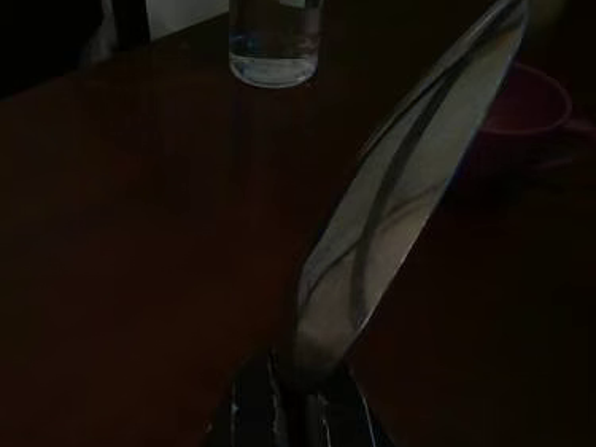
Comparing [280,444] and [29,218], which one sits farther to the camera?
[29,218]

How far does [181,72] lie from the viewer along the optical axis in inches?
21.70

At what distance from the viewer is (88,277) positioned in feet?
1.209

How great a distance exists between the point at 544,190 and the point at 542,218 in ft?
0.099

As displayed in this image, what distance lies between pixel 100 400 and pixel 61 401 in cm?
2.0

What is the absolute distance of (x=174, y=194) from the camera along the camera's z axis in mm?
431

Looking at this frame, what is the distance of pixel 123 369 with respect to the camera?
0.321m

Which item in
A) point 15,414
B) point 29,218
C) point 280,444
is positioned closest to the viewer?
point 280,444

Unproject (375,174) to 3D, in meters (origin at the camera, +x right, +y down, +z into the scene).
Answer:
(0.010, -0.006, 0.085)

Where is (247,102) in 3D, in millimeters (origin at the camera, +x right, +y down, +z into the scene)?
(-41, -95, 520)

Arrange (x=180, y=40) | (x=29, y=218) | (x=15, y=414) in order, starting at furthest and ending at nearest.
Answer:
(x=180, y=40) → (x=29, y=218) → (x=15, y=414)

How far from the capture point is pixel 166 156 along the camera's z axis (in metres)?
0.461

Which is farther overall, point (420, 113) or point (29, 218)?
point (29, 218)

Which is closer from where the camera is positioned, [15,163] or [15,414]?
[15,414]

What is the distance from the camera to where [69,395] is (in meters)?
0.307

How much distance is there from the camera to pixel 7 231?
39.4 centimetres

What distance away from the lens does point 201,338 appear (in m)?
0.341

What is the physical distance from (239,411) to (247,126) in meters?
0.425

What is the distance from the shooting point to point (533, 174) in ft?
1.495

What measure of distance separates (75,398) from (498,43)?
0.914 feet

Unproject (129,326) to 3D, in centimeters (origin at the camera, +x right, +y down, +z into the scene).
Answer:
(-9.2, 5.6, 34.3)

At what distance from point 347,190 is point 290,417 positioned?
3.1 cm
